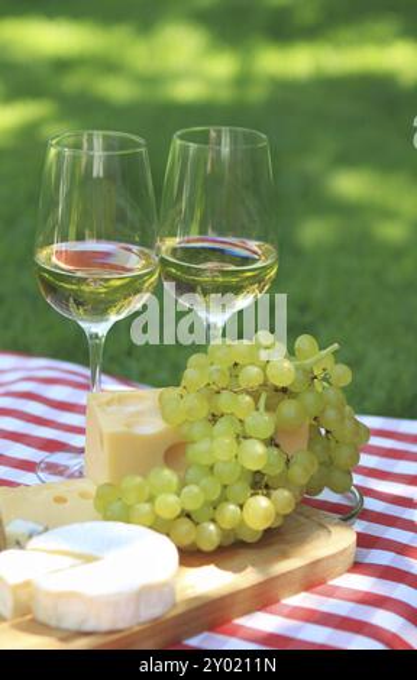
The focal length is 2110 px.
### Determine whether the bunch of green grapes at [245, 444] is wider than 5 centimetres. (Y/N)
Y.

### Grasp planning: width of the yellow cheese at [126, 436]? Reply in plain English.
6.3 centimetres, roughly.

### how long the wine glass at [96, 243] is? Reply in plain English.
20.4 centimetres.

